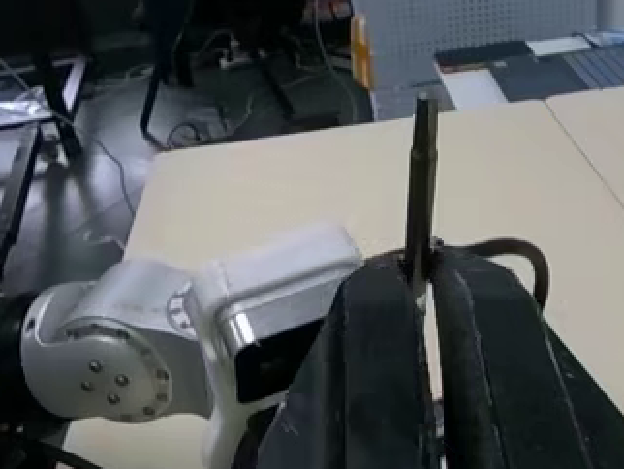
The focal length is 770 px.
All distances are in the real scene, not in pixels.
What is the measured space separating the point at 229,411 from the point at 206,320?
0.03 metres

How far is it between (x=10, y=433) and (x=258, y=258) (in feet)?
0.64

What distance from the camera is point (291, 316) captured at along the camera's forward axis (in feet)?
0.71

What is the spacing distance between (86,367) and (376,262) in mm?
249

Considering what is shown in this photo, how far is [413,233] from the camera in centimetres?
10.2

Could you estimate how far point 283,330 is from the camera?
0.21 meters

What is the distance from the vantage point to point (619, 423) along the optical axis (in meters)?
0.07

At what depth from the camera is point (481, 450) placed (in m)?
0.06

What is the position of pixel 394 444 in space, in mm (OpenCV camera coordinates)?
(7, 17, 62)

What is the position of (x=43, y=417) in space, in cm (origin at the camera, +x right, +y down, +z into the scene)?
(-11.9, 8.2, 34.5)

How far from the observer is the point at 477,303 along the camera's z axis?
0.08 metres

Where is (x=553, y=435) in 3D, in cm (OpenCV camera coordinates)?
(2.0, 1.7, 6.4)

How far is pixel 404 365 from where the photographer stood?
70mm

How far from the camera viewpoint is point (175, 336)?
0.988ft

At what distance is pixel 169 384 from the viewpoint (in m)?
0.31
